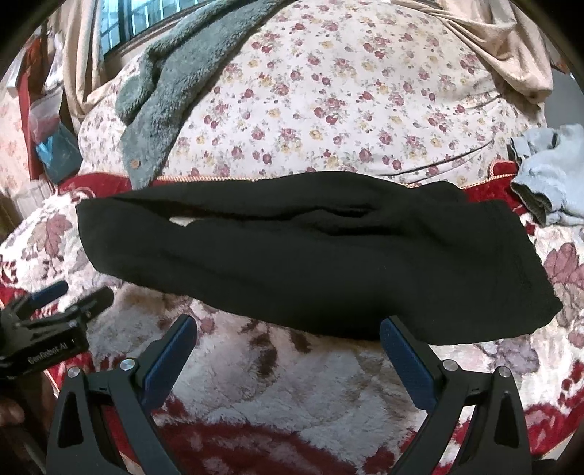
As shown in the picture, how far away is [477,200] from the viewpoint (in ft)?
1.062

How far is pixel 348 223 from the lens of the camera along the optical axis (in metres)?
0.267

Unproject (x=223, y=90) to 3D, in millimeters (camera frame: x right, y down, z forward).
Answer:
(-152, -372, 404)

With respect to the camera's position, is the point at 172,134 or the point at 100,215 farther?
the point at 172,134

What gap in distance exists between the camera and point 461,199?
0.300 m

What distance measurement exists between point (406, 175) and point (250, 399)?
43.9 centimetres

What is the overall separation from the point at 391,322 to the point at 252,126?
45.0cm

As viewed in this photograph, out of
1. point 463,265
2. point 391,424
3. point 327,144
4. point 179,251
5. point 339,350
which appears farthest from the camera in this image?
point 327,144

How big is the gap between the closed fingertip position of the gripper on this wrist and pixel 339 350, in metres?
0.070

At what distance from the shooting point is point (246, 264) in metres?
0.236

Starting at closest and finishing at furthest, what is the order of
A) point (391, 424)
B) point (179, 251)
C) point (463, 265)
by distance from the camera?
point (391, 424), point (463, 265), point (179, 251)

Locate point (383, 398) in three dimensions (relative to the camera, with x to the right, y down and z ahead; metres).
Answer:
(0.070, 0.110, 0.130)

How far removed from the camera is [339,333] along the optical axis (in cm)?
17.8

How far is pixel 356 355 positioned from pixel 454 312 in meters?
0.103

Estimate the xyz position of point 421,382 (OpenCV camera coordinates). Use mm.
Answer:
(52, 52, 66)

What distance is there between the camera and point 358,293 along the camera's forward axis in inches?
7.33

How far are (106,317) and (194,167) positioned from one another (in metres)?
0.366

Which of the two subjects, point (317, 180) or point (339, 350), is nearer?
point (339, 350)

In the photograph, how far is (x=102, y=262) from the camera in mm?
249

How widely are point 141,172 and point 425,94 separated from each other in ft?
2.305

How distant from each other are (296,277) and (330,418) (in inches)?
5.11

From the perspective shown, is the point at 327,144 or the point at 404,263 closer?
the point at 404,263

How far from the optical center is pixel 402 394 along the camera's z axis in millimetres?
129

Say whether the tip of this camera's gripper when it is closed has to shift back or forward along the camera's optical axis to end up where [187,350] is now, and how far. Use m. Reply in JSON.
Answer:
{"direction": "back", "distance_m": 0.033}

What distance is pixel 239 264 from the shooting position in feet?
0.782

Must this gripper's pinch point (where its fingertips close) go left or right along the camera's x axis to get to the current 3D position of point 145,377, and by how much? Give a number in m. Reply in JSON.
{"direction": "left", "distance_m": 0.054}

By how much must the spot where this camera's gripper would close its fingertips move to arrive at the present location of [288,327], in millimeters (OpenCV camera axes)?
(-1, 30, 59)
